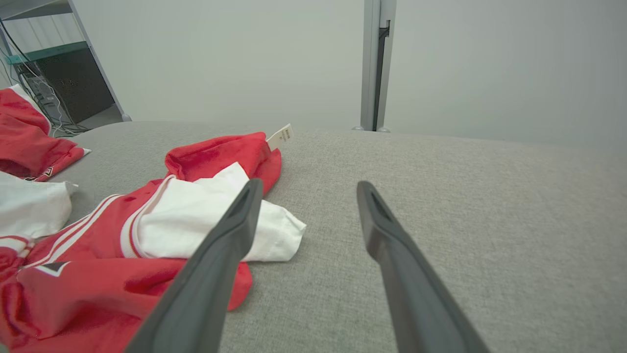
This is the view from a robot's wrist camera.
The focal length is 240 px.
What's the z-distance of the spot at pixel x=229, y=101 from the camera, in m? 0.760 m
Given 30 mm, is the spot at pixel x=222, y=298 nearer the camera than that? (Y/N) N
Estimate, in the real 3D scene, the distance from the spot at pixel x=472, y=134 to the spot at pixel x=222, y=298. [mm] 683 mm
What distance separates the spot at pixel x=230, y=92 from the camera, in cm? 74.2 cm
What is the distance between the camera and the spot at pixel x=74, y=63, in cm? 153.9 cm
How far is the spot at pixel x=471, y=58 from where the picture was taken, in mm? 502 mm
